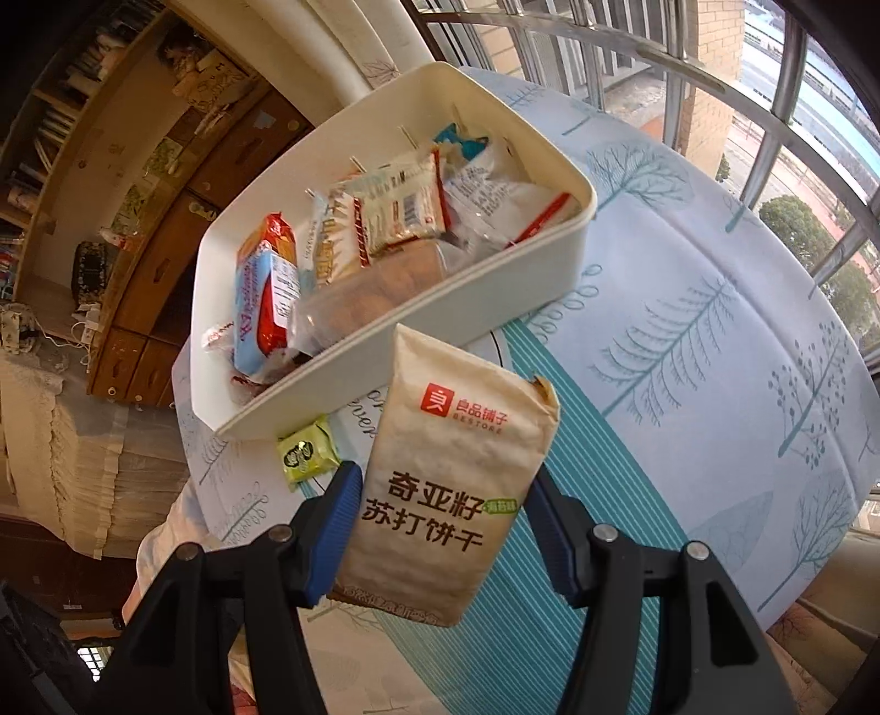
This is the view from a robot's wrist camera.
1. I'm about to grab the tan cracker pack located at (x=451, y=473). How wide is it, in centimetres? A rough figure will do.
5 cm
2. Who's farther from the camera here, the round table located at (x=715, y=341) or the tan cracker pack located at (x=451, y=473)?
the round table
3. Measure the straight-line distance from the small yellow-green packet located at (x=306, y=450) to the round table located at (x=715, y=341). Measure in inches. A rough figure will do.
13 in
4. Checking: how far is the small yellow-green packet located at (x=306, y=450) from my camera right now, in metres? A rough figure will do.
0.26 m
